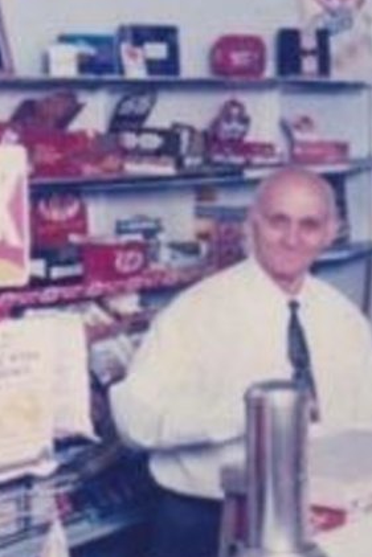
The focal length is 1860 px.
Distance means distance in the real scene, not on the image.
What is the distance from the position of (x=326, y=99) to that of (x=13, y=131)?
2.33 m

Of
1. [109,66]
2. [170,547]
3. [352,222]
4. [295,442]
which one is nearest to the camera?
[295,442]

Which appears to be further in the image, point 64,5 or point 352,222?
point 352,222

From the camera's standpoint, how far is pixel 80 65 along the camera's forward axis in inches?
245

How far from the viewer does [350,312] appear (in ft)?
17.8

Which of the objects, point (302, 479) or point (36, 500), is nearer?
point (302, 479)

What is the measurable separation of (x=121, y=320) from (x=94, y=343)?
18 centimetres

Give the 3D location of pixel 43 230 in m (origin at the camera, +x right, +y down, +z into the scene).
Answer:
(-0.45, -0.15, 5.94)

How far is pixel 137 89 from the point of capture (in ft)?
21.6

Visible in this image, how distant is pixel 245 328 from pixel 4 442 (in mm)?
2992

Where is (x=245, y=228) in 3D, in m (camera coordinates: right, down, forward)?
(0.20, -0.17, 6.37)

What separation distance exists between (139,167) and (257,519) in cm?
362

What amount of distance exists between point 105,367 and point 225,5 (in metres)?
1.84

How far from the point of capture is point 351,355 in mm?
5355

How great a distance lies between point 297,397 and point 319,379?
8.49 feet

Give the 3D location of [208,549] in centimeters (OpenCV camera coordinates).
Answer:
(6, 76, 519)

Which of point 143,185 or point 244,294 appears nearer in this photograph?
point 244,294

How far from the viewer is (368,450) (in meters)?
3.45

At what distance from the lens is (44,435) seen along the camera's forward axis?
2.34 m

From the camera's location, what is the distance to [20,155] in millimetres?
2332

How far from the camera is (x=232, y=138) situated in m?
6.96

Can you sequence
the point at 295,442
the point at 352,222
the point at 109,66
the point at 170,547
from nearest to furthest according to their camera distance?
the point at 295,442 → the point at 170,547 → the point at 109,66 → the point at 352,222

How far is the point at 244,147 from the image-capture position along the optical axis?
6.90 metres
